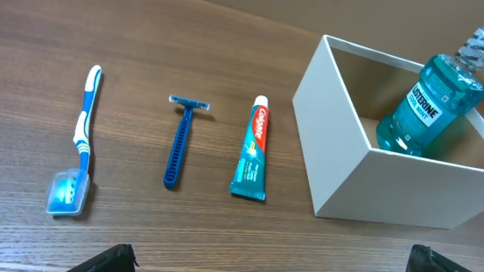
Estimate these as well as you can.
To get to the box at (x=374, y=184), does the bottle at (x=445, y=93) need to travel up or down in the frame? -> down
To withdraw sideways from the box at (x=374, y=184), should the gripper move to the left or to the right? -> left
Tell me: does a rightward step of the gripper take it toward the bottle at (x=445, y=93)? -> yes
